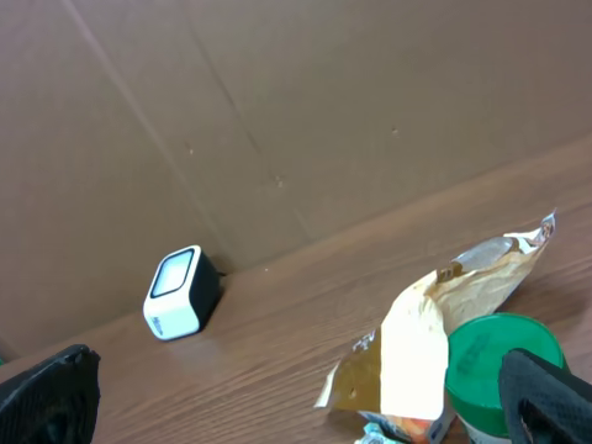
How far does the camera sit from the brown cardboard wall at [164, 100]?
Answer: 61 cm from the camera.
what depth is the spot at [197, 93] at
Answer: Approximately 60 cm.
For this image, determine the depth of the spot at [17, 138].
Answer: Maybe 68 cm.
